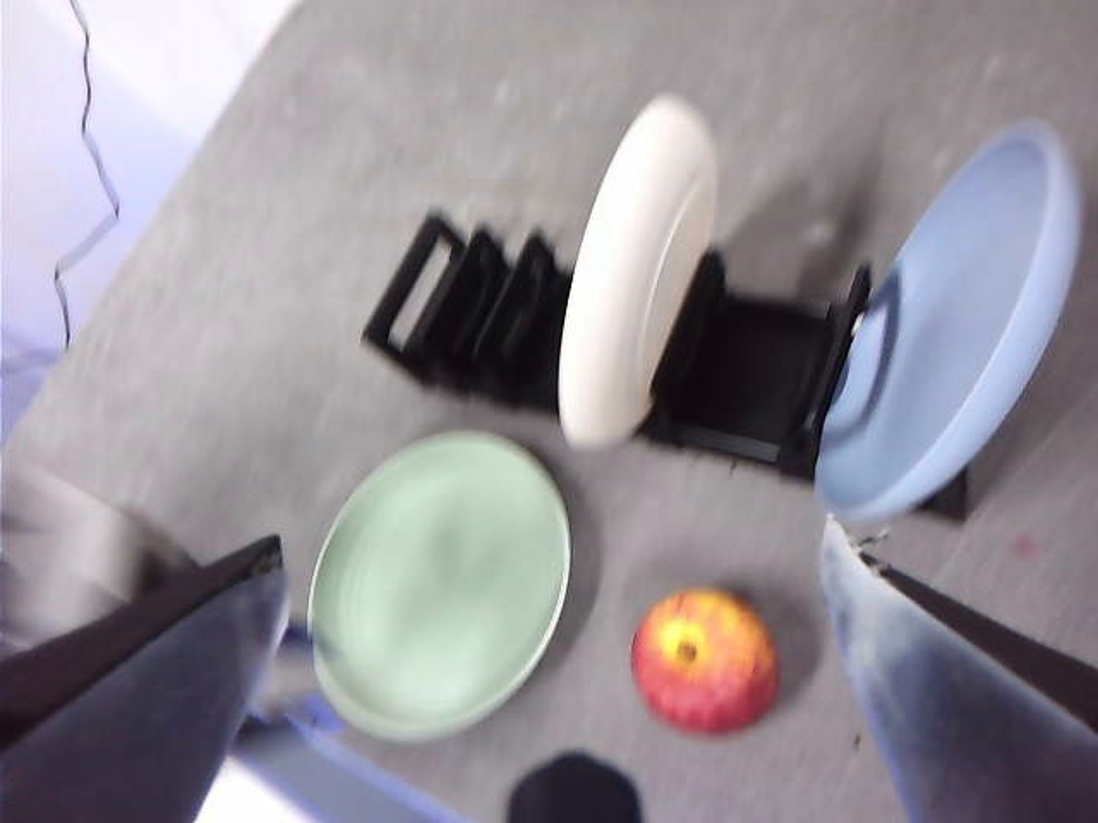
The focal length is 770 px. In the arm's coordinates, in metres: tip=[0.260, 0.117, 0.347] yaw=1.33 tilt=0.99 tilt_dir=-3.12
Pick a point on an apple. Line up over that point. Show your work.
Apple: pixel (704, 647)
Going straight down, the gripper lands at: (801, 790)
Offset right in the picture ≈ -0.031 m
Offset up in the picture ≈ 0.057 m
Picture right, in the arm's axes = (cos(yaw), sin(yaw)) = (cos(1.33), sin(1.33)) = (0.238, 0.971)
Picture up, in the arm's axes = (-sin(yaw), cos(yaw)) = (-0.971, 0.238)
Move = offset right · picture right + offset up · picture up = -0.031 · (0.238, 0.971) + 0.057 · (-0.971, 0.238) = (-0.063, -0.017) m
Target = tip + move = (0.260, 0.117) + (-0.063, -0.017) = (0.197, 0.100) m
Length of the move = √((-0.063)² + (-0.017)²) = 0.065 m
Lined up before the move (within 0.02 m)? 0.065 ≥ 0.02, so no
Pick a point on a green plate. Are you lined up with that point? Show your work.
Green plate: pixel (440, 578)
Going straight down, the gripper lands at: (801, 790)
Offset right in the picture ≈ -0.222 m
Offset up in the picture ≈ 0.139 m
Picture right, in the arm's axes = (cos(yaw), sin(yaw)) = (cos(1.33), sin(1.33)) = (0.238, 0.971)
Picture up, in the arm's axes = (-sin(yaw), cos(yaw)) = (-0.971, 0.238)
Move = offset right · picture right + offset up · picture up = -0.222 · (0.238, 0.971) + 0.139 · (-0.971, 0.238) = (-0.188, -0.182) m
Target = tip + move = (0.260, 0.117) + (-0.188, -0.182) = (0.072, -0.065) m
Length of the move = √((-0.188)² + (-0.182)²) = 0.262 m
Lined up (within 0.02 m)? 0.262 ≥ 0.02, so no
